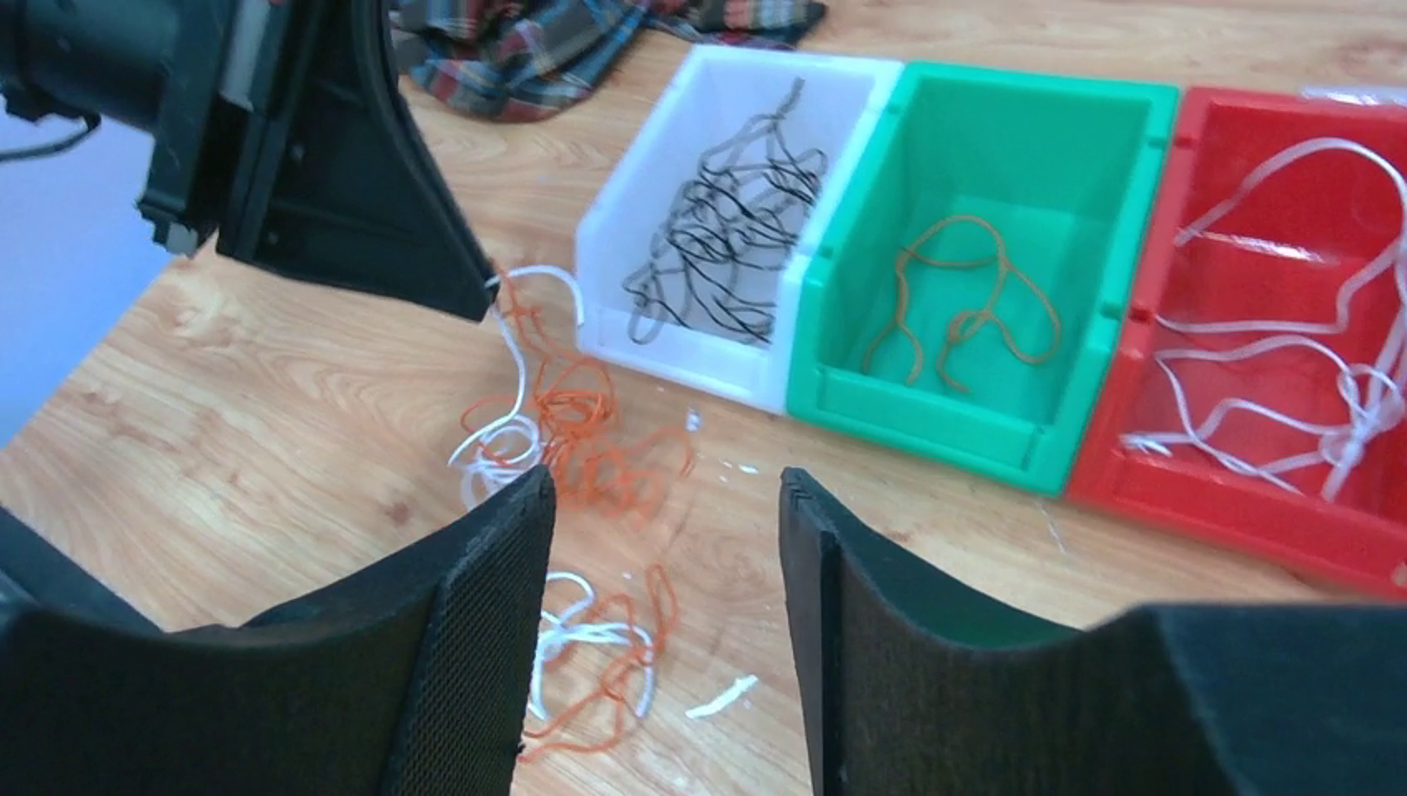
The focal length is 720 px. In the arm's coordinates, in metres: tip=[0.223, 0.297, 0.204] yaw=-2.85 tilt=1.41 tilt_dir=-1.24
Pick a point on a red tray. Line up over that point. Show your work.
Red tray: at (1316, 223)
Going straight down, the gripper lands at: (797, 661)
Gap right in the image ≈ 0.251 m
Gap up in the image ≈ 0.171 m
Image right, in the arm's axes = (cos(yaw), sin(yaw)) = (cos(-2.85), sin(-2.85)) = (-0.958, -0.287)
Image up, in the arm's axes = (-sin(yaw), cos(yaw)) = (0.287, -0.958)
Move = gap right × image right + gap up × image up = 0.251 × (-0.958, -0.287) + 0.171 × (0.287, -0.958) = (-0.191, -0.236) m
New position = tip + move = (0.223, 0.297) + (-0.191, -0.236) = (0.032, 0.061) m
Length of the move = √((-0.191)² + (-0.236)²) = 0.304 m
Lined up to begin with (within 0.02 m)? 0.304 ≥ 0.02, so no
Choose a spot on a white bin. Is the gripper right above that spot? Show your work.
White bin: at (730, 83)
Going straight down, the gripper lands at: (797, 661)
Gap right in the image ≈ -0.006 m
Gap up in the image ≈ 0.293 m
Image right, in the arm's axes = (cos(yaw), sin(yaw)) = (cos(-2.85), sin(-2.85)) = (-0.958, -0.287)
Image up, in the arm's axes = (-sin(yaw), cos(yaw)) = (0.287, -0.958)
Move = gap right × image right + gap up × image up = -0.006 × (-0.958, -0.287) + 0.293 × (0.287, -0.958) = (0.090, -0.279) m
New position = tip + move = (0.223, 0.297) + (0.090, -0.279) = (0.313, 0.018) m
Length of the move = √(0.090² + (-0.279)²) = 0.293 m
Lined up (within 0.02 m)? 0.293 ≥ 0.02, so no
